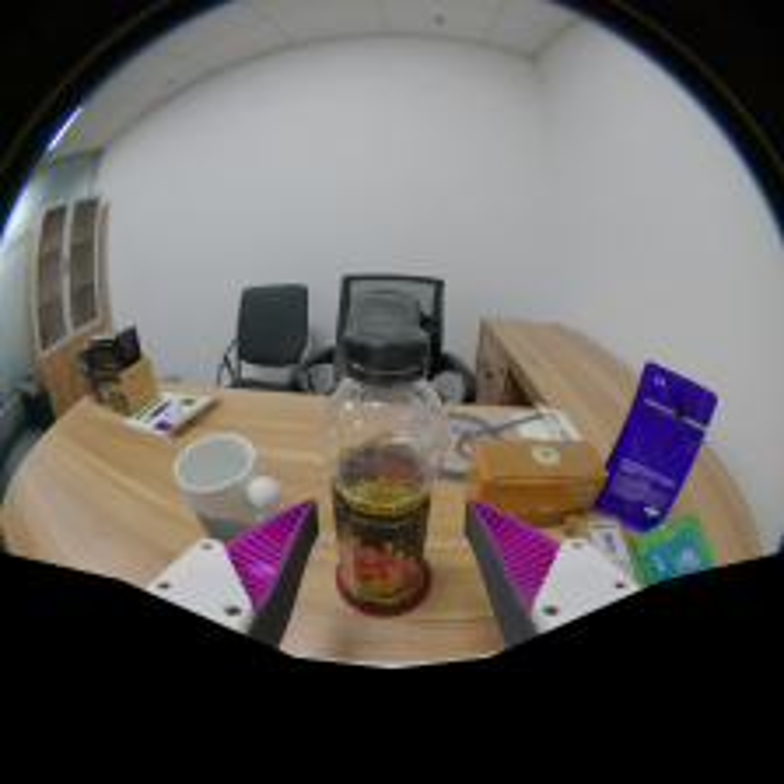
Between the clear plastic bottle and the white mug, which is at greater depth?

white mug

